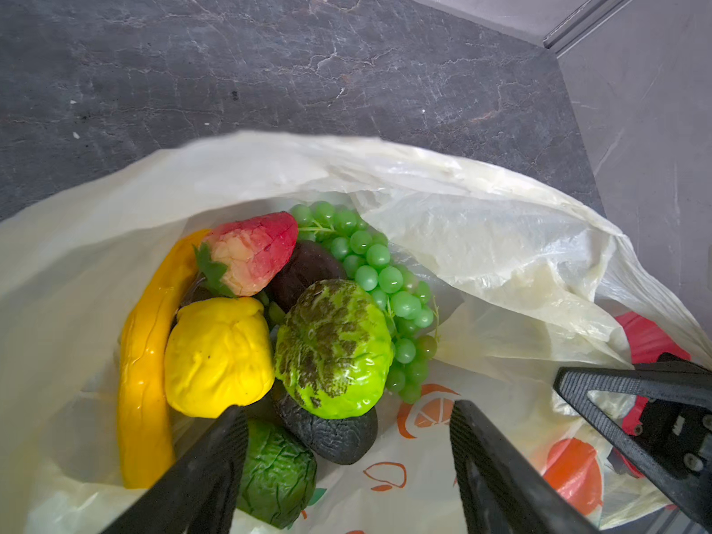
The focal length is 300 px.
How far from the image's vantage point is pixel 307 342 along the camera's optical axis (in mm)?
172

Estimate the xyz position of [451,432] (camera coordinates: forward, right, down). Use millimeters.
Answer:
(93, 29, 47)

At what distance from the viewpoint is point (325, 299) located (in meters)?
0.179

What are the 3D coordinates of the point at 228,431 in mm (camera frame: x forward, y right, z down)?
(81, -34, 41)

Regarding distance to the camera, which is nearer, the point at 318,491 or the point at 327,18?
the point at 318,491

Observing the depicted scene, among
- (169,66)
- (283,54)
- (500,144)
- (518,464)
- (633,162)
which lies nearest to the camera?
(518,464)

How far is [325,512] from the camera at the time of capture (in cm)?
20.5

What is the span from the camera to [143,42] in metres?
0.235

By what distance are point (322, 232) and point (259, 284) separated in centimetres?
6.9

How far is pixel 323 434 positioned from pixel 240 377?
0.067m

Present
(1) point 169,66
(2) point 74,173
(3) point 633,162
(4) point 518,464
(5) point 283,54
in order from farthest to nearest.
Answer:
(3) point 633,162 → (5) point 283,54 → (1) point 169,66 → (2) point 74,173 → (4) point 518,464

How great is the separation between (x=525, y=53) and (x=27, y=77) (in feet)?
2.128

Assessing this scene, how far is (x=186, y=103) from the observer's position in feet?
0.794

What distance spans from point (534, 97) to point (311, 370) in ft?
1.850

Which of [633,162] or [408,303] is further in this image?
[633,162]

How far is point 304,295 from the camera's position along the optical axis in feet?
0.618

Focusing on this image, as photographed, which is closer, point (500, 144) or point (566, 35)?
point (500, 144)

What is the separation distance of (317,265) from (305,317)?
0.152 ft

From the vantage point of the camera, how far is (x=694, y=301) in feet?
1.664

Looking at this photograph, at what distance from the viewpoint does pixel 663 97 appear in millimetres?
492

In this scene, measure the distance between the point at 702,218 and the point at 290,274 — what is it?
659 millimetres

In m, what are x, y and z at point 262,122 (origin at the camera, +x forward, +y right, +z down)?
(0.269, -0.086, -0.125)

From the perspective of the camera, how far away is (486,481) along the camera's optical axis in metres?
0.075
